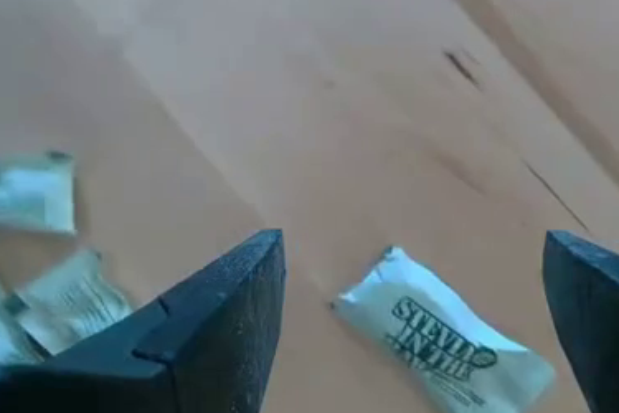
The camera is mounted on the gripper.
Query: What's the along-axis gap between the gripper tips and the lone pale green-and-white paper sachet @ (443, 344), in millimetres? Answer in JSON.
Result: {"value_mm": 29}
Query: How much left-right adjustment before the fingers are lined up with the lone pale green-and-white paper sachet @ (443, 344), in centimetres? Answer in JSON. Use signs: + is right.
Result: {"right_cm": 1.0}
